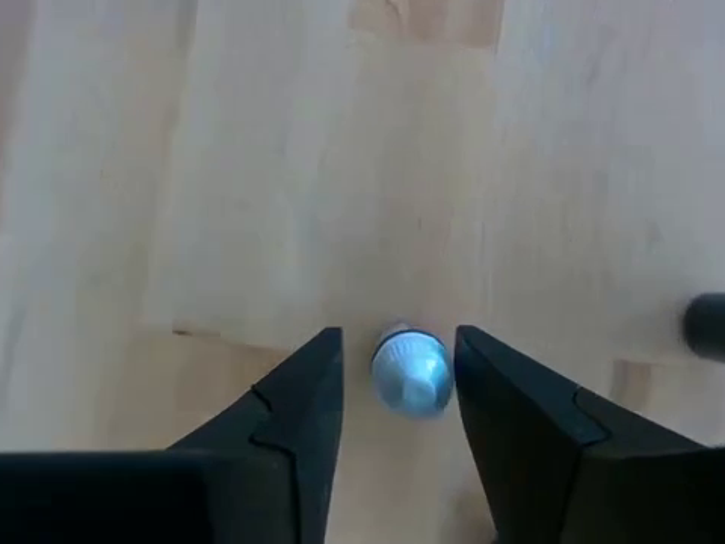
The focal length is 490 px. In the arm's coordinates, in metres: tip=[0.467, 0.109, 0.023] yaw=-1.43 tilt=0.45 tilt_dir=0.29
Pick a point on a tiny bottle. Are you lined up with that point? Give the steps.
Tiny bottle: at (413, 369)
Spot straight below the gripper: (408, 353)
Gap right in the picture ≈ 0.001 m
Gap up in the picture ≈ -0.002 m
Picture right, in the arm's axes = (cos(yaw), sin(yaw)) = (cos(-1.43), sin(-1.43)) = (0.140, -0.990)
Picture up, in the arm's axes = (-sin(yaw), cos(yaw)) = (0.990, 0.140)
Move = gap right · picture right + gap up · picture up = 0.001 · (0.140, -0.990) + (-0.002) · (0.990, 0.140) = (-0.002, -0.001) m
Goal = tip + move = (0.467, 0.109) + (-0.002, -0.001) = (0.465, 0.108) m
Length of the move = √((-0.002)² + (-0.001)²) = 0.002 m
Lined up (within 0.02 m)? 0.002 < 0.02, so yes
